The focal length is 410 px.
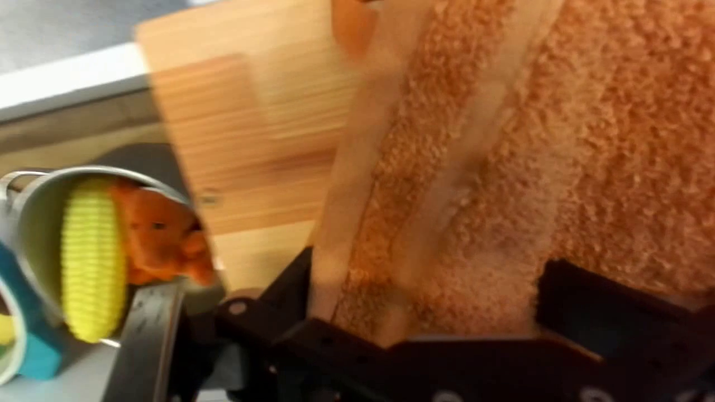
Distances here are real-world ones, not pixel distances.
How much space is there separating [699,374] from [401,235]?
7.2 centimetres

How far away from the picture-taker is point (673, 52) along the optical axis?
0.112 m

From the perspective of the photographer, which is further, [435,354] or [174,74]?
[174,74]

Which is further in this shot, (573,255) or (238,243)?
(238,243)

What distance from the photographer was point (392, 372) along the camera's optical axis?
0.252 ft

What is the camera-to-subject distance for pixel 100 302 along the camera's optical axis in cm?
22.8

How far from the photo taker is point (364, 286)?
0.125 metres

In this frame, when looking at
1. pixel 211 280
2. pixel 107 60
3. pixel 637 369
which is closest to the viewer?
pixel 637 369

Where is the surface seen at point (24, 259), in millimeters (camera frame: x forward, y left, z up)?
(221, 179, -31)

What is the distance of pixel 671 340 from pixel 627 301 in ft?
0.070

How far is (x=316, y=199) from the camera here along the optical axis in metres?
0.147

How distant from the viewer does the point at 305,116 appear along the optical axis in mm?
139

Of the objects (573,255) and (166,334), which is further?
(573,255)

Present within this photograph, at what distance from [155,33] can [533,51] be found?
0.393 feet

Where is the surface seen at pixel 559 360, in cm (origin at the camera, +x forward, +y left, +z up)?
(8.3, -4.1, -3.2)

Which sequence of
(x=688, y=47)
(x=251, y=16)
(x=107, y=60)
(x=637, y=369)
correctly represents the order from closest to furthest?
(x=637, y=369)
(x=688, y=47)
(x=251, y=16)
(x=107, y=60)

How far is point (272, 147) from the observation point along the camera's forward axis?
0.144m

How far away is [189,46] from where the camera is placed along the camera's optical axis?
0.451 feet

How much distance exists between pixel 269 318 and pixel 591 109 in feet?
0.343

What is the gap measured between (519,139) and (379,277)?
0.057m

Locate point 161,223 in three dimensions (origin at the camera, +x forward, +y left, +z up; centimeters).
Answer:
(23.2, 11.0, -1.2)

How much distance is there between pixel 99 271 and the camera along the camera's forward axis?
22.8 centimetres
